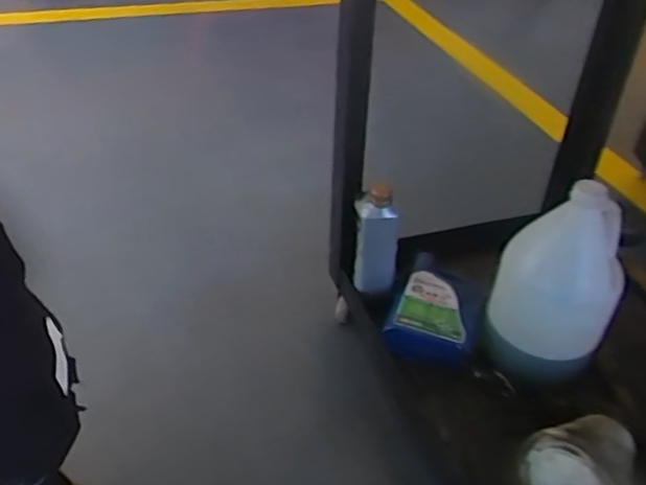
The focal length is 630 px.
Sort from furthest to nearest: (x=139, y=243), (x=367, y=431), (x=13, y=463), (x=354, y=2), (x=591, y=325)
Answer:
(x=139, y=243)
(x=367, y=431)
(x=591, y=325)
(x=354, y=2)
(x=13, y=463)

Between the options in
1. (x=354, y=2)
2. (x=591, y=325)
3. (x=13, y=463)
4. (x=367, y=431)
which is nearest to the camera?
(x=13, y=463)

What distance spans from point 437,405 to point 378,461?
6.19 inches

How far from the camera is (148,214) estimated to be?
7.686 ft

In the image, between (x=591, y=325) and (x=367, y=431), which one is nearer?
(x=591, y=325)

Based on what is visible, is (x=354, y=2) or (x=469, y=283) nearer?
(x=354, y=2)

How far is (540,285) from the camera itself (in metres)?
0.929

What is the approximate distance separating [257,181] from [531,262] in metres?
1.313

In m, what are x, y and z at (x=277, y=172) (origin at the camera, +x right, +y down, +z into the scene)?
(-0.147, -0.225, 2.051)

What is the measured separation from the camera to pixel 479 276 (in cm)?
105.6

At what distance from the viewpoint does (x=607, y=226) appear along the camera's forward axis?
2.780 ft

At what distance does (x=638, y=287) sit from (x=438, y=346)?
1.508ft

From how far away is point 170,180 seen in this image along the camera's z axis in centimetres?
233.2

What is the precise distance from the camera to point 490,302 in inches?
39.27

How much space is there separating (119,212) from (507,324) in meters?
1.801

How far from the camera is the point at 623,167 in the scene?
1.780m

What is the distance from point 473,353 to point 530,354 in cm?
8.1

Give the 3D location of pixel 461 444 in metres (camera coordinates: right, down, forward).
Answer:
(0.186, 0.272, 0.854)

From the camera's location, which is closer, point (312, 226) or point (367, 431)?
point (367, 431)

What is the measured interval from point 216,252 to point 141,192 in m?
0.434

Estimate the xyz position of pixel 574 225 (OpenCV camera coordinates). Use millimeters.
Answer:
(340, -23, 858)

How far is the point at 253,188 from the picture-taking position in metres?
2.125

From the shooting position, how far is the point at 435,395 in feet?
2.954
